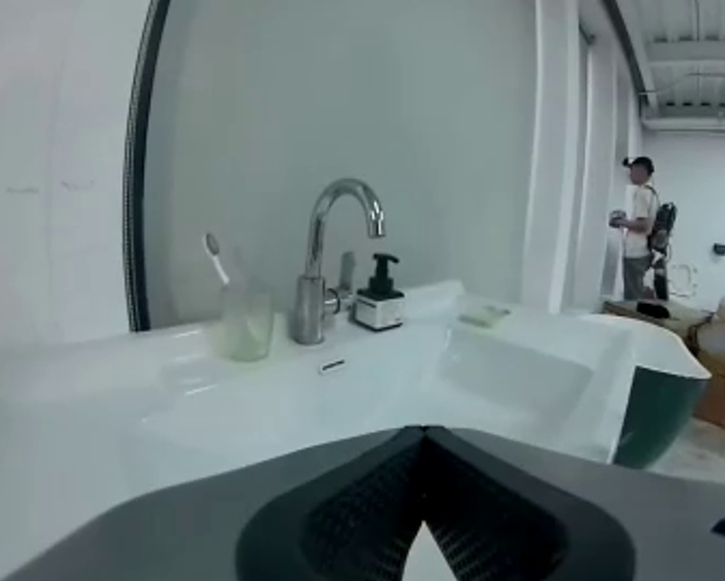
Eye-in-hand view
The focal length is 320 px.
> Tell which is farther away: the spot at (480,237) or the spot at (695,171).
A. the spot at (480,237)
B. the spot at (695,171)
B
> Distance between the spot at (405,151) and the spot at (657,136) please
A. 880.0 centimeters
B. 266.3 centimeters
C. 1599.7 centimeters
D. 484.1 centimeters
D
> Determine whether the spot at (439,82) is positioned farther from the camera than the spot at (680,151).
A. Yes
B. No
B
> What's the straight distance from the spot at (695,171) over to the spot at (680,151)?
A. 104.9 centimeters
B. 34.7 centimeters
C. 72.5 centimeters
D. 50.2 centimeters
B
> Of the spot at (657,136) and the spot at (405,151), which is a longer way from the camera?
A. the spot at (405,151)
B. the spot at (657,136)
B
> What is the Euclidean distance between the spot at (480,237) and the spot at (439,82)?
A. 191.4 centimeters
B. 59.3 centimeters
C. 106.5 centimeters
B
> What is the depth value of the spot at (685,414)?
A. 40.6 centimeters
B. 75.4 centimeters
B
